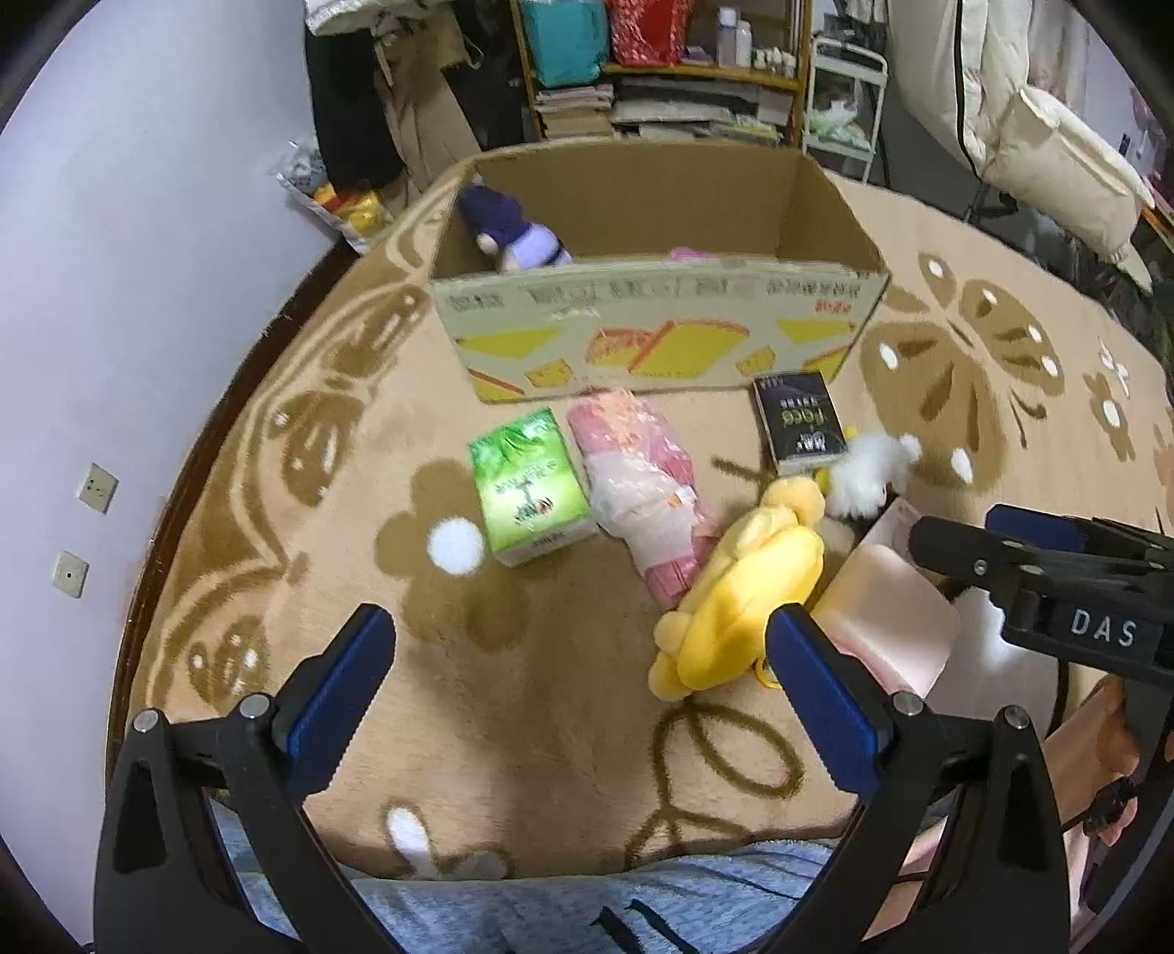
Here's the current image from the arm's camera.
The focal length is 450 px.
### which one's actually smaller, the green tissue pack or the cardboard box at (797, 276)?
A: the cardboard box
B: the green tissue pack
B

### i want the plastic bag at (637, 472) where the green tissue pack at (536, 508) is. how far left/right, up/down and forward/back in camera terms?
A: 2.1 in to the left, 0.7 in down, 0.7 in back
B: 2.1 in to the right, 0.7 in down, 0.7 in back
A

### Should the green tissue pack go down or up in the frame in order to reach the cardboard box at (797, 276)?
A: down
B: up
B

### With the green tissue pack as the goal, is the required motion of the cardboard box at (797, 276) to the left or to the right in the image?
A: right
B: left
B

